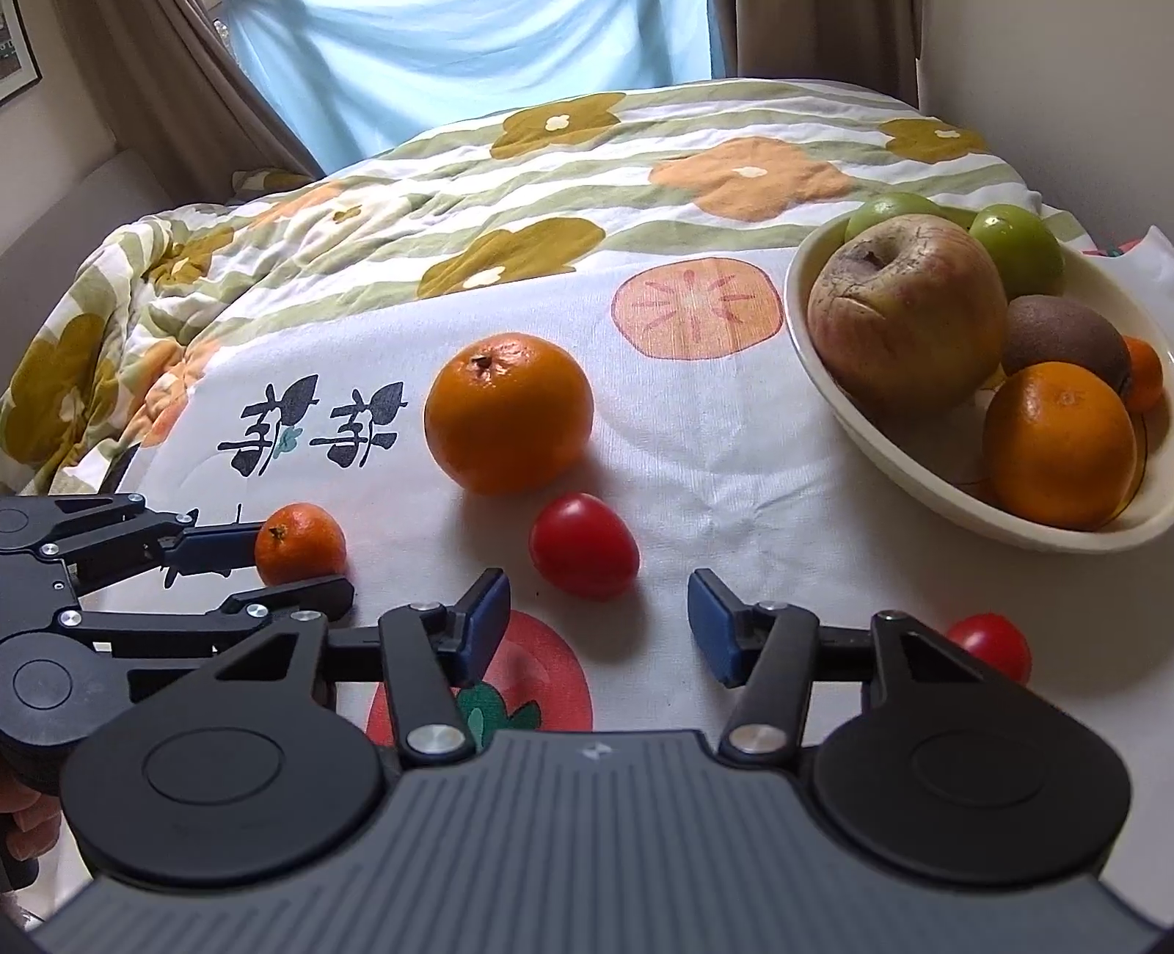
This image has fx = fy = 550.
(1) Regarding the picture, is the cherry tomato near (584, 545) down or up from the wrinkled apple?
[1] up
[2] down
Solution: [2]
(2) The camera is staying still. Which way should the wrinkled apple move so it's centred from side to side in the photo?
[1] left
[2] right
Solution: [1]
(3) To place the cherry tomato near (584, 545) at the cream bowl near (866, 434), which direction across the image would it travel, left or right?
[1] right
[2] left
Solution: [1]
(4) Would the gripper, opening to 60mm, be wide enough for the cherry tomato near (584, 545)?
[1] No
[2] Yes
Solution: [2]
